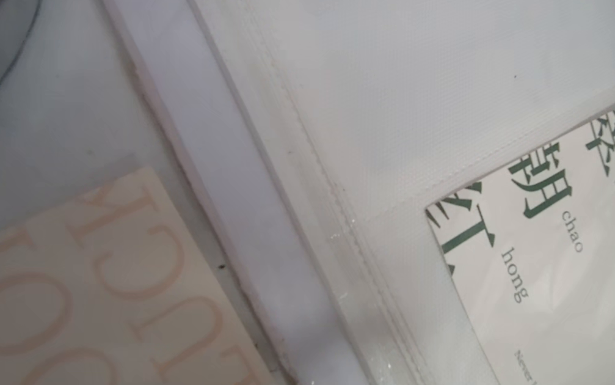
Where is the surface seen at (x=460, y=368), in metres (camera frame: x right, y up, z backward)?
(0.056, -0.059, -0.143)

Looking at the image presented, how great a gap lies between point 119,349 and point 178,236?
3.0cm

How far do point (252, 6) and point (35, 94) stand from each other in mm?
63

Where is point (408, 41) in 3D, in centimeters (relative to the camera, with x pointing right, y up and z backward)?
(3.9, 5.4, -14.9)

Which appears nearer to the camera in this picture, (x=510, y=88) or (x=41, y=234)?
(x=41, y=234)

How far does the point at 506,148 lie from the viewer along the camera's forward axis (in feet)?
0.503

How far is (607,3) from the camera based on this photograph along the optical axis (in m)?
0.173

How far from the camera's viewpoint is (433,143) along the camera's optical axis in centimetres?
14.7

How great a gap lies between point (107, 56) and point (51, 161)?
0.101ft

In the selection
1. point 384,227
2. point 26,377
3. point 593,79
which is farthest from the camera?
point 593,79

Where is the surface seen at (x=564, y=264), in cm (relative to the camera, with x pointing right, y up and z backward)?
(10.7, -2.9, -15.4)

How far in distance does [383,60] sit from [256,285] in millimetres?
84

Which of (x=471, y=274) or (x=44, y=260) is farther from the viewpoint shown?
(x=471, y=274)

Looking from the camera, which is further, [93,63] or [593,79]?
[593,79]

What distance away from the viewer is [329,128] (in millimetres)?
140

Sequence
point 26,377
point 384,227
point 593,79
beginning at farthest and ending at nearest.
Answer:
point 593,79, point 384,227, point 26,377

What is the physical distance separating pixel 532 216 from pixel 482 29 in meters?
0.076

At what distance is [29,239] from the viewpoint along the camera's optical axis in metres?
0.121

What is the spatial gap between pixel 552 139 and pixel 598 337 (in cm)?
8.2

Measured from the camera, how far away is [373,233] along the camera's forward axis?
0.140 metres

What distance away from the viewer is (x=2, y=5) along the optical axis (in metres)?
0.114

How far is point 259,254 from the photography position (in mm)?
135

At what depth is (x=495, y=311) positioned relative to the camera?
0.478 ft
